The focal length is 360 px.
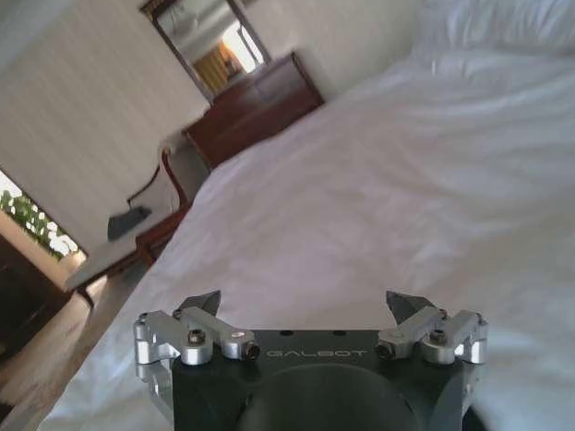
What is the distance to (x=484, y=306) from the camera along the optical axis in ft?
1.005

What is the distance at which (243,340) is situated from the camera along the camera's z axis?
12.7 centimetres

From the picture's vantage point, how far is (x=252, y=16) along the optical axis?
10.051 feet

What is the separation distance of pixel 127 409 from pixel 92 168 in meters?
3.819

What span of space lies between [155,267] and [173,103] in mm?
2773

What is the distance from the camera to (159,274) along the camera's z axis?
93.6cm

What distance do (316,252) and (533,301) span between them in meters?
0.302

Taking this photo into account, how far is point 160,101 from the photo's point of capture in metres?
3.431

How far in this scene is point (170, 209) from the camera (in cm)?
317.8

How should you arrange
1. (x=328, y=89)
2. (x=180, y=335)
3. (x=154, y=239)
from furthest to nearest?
1. (x=328, y=89)
2. (x=154, y=239)
3. (x=180, y=335)

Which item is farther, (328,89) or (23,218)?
(23,218)

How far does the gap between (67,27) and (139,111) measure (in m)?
0.899

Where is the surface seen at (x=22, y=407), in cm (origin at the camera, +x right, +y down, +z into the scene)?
(-183.9, 133.4, 249.7)

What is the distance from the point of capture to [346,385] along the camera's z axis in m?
0.105

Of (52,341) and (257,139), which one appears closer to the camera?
(257,139)

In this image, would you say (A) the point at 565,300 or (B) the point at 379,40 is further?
(B) the point at 379,40

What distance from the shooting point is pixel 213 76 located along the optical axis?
10.739 ft

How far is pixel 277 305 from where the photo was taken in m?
0.498

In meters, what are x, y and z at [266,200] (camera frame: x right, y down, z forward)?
(-0.051, -0.035, 0.870)

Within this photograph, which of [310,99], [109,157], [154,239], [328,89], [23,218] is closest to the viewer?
[154,239]

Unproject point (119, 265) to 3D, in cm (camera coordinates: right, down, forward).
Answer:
(-160.2, 47.6, 344.2)

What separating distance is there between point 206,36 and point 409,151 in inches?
119.74

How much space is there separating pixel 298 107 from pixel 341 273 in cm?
263.8
